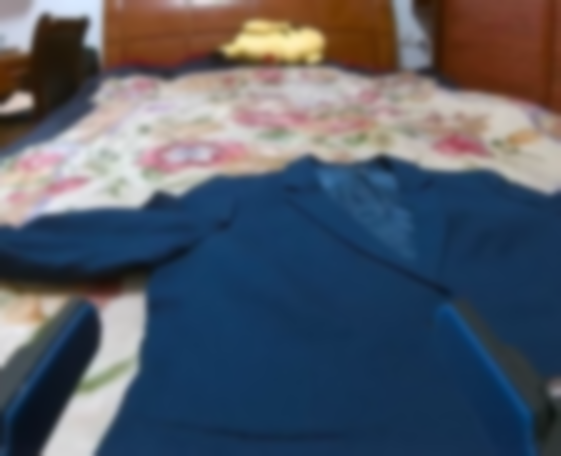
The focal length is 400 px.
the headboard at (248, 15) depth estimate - 1.7 m
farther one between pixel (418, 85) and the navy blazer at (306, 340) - pixel (418, 85)
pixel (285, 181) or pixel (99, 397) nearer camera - pixel (99, 397)
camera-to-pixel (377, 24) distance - 1.8 m
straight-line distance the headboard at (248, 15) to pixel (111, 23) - 0.7 m
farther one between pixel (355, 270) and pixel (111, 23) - pixel (111, 23)
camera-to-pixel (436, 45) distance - 1.6 m
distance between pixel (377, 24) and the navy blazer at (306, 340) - 2.0 m
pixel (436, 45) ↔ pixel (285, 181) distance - 1.5 m
